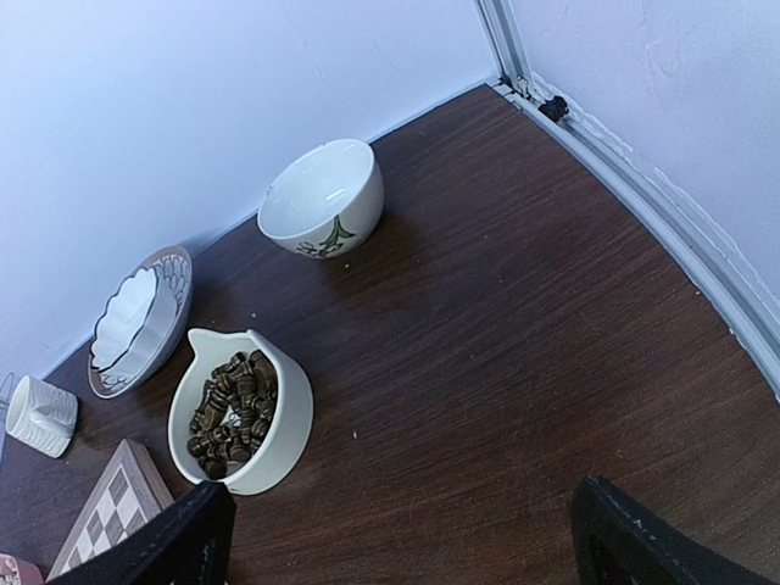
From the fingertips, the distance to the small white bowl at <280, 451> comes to 19.5 cm.
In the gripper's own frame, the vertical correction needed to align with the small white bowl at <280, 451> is 11.9 cm down.
